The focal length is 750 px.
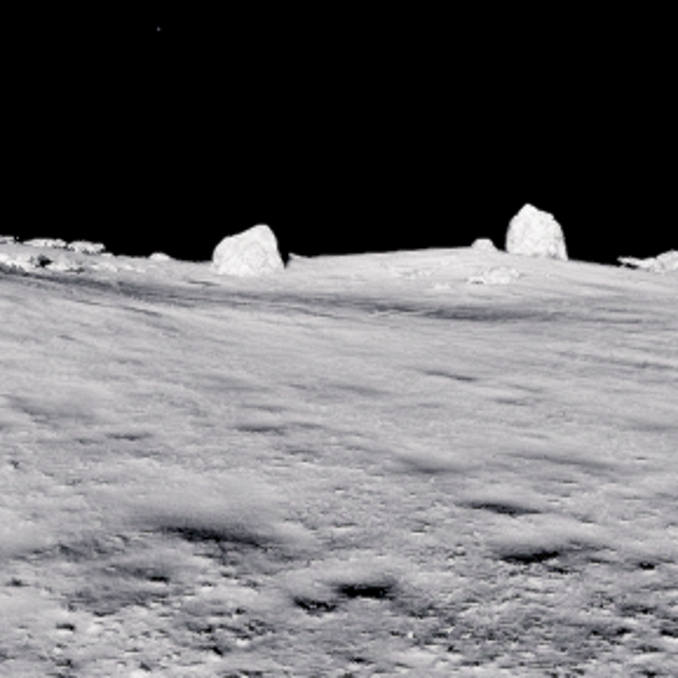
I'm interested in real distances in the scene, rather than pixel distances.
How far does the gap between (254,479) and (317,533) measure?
139cm

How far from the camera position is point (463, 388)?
487 inches

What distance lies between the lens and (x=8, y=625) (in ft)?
16.1

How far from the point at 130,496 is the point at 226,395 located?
400 cm

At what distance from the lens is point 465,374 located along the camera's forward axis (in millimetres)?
13600

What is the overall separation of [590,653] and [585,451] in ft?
15.4

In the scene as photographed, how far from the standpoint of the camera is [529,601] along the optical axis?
5.16m

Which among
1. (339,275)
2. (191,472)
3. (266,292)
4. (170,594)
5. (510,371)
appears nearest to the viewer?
(170,594)

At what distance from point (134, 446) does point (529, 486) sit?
13.0 ft

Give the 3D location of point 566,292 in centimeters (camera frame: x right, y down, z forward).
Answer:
(999, -196, 3173)

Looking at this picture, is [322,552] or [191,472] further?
[191,472]

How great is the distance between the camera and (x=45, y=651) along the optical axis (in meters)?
4.62

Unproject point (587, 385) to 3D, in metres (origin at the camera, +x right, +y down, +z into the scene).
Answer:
(4.45, 0.85, 13.08)

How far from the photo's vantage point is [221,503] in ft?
22.5

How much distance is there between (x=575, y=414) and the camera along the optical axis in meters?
10.9

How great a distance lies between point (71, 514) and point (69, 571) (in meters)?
1.02

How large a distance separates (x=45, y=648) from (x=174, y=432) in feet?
14.4

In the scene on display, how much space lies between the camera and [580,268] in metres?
37.4

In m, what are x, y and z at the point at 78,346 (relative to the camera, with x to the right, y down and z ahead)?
(-4.07, -0.02, 13.67)

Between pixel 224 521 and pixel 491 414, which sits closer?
pixel 224 521

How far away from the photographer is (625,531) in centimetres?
643

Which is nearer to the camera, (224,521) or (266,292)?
(224,521)

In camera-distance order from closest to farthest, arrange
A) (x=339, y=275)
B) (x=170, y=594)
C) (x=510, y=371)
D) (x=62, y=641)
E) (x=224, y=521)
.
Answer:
(x=62, y=641) → (x=170, y=594) → (x=224, y=521) → (x=510, y=371) → (x=339, y=275)
